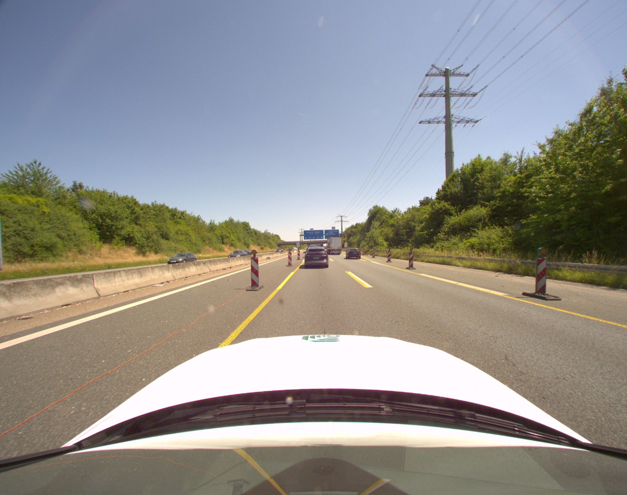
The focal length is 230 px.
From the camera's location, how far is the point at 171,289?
8814 millimetres

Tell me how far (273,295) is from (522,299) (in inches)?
293

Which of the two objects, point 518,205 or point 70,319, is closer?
point 70,319

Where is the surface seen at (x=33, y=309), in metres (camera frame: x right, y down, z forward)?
(-6.93, 1.51, 5.72)

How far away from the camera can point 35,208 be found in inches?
1036

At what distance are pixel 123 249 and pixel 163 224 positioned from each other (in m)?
16.2

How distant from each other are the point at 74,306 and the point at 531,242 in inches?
996

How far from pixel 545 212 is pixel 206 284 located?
21594mm

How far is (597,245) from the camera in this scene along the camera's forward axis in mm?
12869

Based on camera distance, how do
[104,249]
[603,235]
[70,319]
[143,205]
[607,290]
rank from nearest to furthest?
[70,319] < [607,290] < [603,235] < [104,249] < [143,205]

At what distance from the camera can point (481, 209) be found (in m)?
23.4

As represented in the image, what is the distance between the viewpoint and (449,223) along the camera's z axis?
2886 centimetres

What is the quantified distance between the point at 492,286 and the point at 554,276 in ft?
15.6

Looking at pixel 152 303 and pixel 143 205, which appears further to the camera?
pixel 143 205

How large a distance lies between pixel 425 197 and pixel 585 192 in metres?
36.0

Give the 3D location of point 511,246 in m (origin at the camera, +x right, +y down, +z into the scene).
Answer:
(14.85, 0.05, 18.04)

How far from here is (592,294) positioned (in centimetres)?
730

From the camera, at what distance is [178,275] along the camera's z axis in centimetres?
1196

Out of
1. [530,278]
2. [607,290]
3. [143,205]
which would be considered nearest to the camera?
[607,290]

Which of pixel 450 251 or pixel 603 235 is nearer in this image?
pixel 603 235

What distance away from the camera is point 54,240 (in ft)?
83.1

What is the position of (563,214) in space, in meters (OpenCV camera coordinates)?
(14.12, -1.81, 13.46)

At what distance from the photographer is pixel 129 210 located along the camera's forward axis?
41.0m
